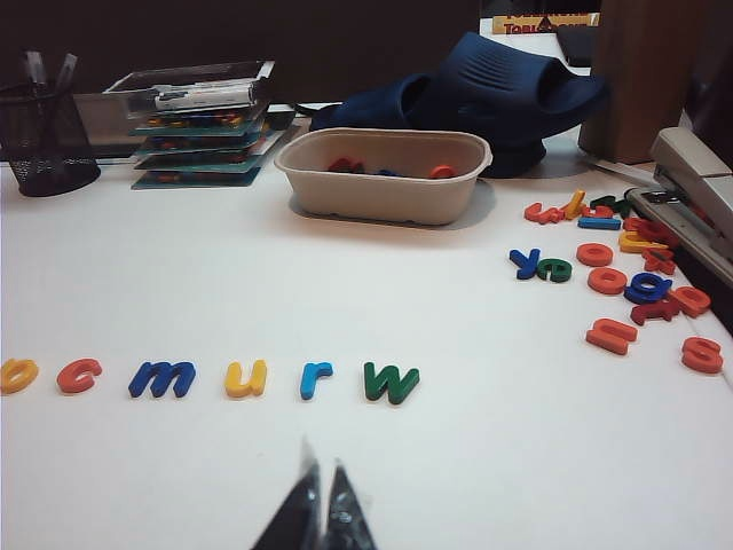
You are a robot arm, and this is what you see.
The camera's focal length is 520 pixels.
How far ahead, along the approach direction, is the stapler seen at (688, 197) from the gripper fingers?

30.8 centimetres

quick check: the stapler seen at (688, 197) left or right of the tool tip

right

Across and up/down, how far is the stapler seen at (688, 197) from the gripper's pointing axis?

right: 24.0 centimetres, down: 7.5 centimetres

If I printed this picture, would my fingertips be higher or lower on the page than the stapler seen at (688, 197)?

lower

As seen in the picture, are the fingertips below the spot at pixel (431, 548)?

no

